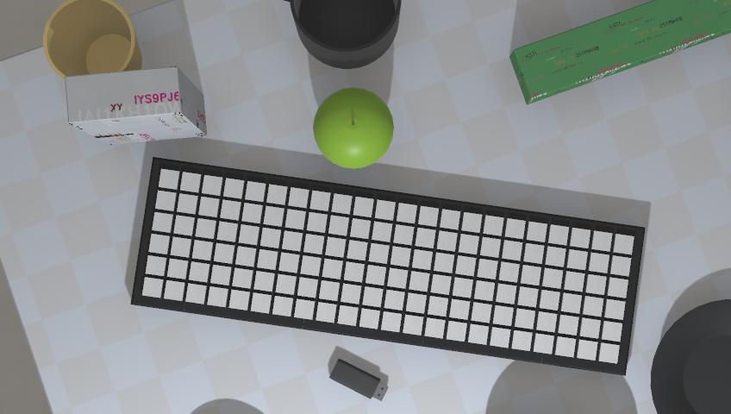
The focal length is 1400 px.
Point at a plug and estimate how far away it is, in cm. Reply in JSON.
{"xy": [358, 380], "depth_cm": 121.5}
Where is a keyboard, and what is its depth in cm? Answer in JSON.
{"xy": [388, 266], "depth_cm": 121.5}
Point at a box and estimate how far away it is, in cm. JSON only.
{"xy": [136, 105], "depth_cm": 106.3}
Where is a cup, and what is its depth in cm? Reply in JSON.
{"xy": [90, 39], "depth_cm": 122.7}
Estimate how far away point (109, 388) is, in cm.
122.4
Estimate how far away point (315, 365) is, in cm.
122.5
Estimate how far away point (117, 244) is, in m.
1.23
